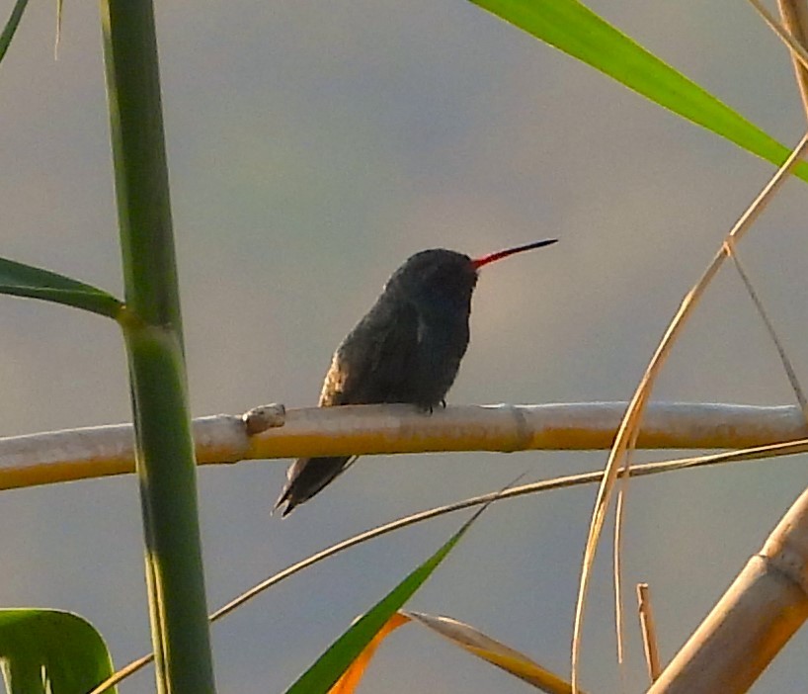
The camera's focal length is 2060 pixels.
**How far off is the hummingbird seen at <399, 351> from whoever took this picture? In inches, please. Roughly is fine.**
18 in

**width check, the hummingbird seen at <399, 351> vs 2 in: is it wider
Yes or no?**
No

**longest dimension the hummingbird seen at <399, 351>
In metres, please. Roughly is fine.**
0.09 m

